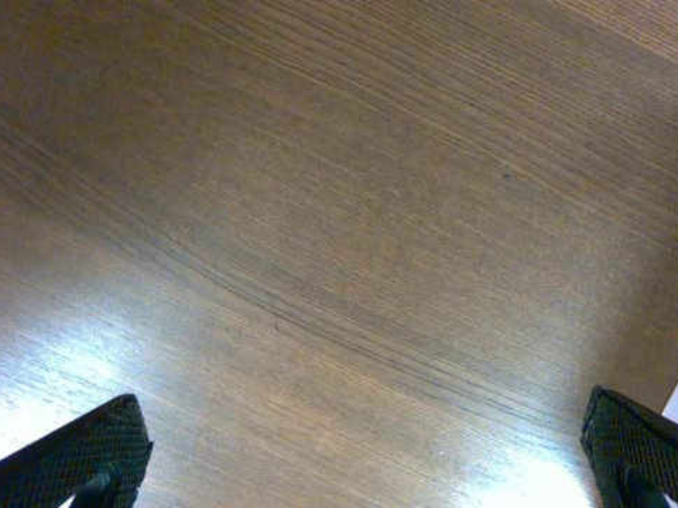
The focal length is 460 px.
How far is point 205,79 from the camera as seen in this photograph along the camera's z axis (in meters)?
0.32

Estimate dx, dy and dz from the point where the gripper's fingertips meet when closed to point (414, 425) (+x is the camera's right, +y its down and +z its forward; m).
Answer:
(0.052, 0.096, 0.248)

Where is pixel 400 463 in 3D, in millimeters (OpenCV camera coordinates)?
(48, 162, 350)

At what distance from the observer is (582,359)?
0.31 m

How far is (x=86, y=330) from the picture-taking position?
372 mm

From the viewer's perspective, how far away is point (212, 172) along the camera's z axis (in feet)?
1.09

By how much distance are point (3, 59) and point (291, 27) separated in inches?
8.33

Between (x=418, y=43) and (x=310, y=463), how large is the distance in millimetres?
320

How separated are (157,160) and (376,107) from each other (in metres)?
0.16

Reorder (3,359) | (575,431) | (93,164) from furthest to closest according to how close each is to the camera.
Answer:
(3,359), (93,164), (575,431)

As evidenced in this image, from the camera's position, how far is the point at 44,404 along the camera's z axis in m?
0.39

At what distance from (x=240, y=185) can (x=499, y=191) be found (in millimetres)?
180

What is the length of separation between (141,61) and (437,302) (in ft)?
0.88

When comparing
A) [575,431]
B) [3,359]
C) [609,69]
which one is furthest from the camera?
[3,359]

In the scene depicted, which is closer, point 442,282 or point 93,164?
point 442,282

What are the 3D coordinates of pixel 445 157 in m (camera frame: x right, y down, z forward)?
(0.072, -0.065, 0.306)

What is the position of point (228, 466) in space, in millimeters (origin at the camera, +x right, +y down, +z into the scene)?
(-89, 171, 374)

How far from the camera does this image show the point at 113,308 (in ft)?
1.20

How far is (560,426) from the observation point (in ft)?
1.07

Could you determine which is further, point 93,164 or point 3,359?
point 3,359

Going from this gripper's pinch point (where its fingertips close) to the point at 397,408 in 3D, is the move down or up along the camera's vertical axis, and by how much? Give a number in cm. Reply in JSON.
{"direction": "down", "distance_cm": 8.3}

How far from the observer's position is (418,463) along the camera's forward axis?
1.142 feet

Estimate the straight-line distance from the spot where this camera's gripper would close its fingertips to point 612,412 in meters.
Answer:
0.05

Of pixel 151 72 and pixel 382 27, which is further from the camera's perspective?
pixel 151 72

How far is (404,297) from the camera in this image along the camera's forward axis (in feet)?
1.07

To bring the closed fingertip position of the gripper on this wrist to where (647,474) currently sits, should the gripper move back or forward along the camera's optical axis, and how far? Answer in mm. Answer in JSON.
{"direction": "back", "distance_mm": 23}

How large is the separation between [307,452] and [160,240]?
0.648 feet
